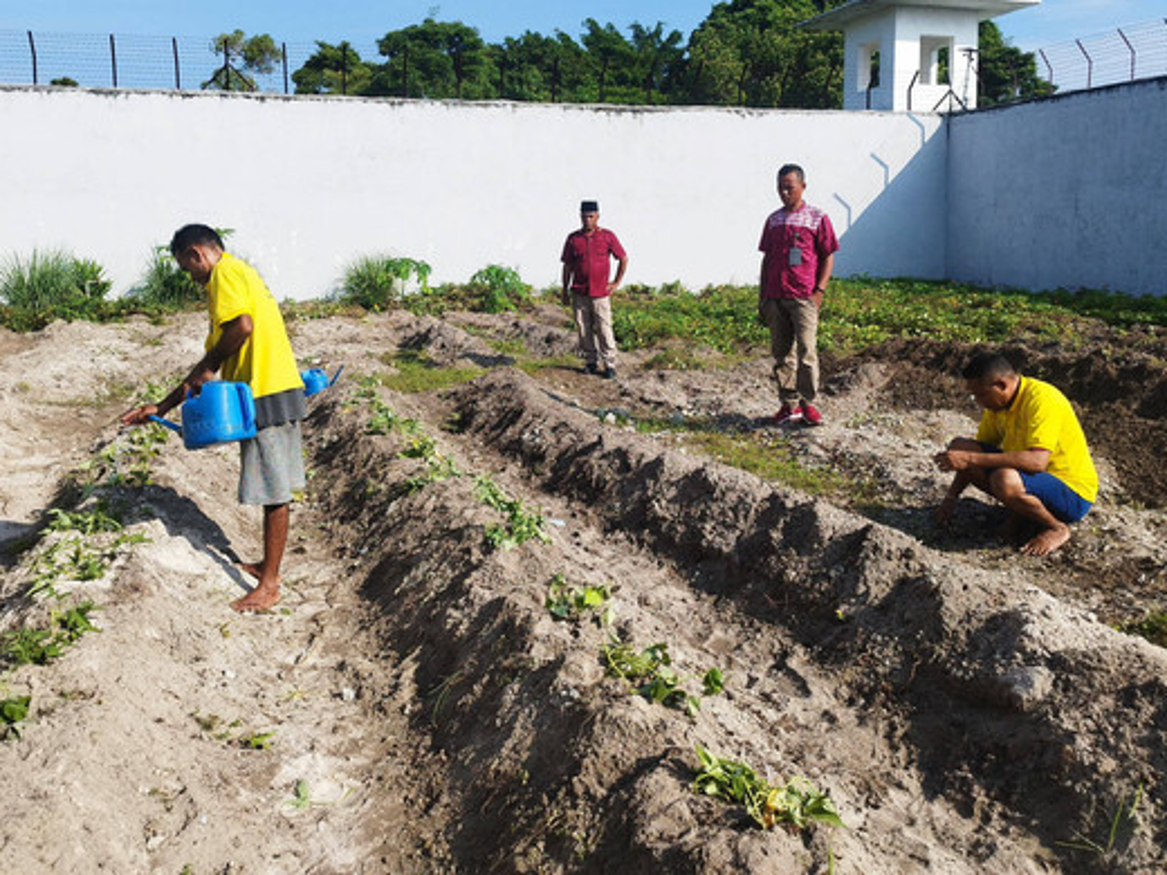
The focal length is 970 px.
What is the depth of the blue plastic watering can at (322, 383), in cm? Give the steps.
Edges: (300, 377), (344, 367)
Real size ≈ 23.0 cm
Size in pixels = sqrt((344 - 300)^2 + (377 - 367)^2) = 45 px
Depth = focal length * real size / size in pixels = 970 * 23.0 / 45 = 495.8 cm
